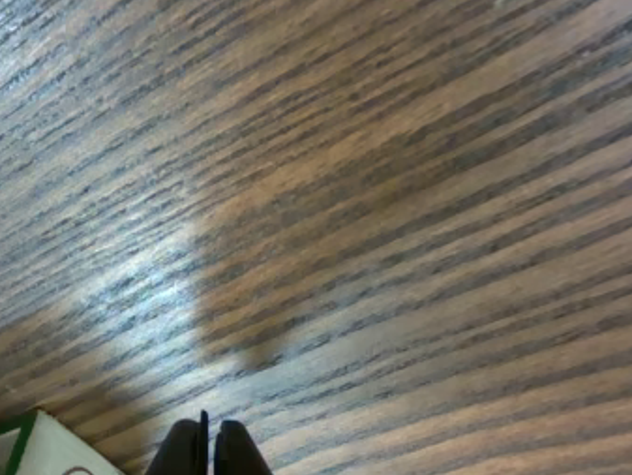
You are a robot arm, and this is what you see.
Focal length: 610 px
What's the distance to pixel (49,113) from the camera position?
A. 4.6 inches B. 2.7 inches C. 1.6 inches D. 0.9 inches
B
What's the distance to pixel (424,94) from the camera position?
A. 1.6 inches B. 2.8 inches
B
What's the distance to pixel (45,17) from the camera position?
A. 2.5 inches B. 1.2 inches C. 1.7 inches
A
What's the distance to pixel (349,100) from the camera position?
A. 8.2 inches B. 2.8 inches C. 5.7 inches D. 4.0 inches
B
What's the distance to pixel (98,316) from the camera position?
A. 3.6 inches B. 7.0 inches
A
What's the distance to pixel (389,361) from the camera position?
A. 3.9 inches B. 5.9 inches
A
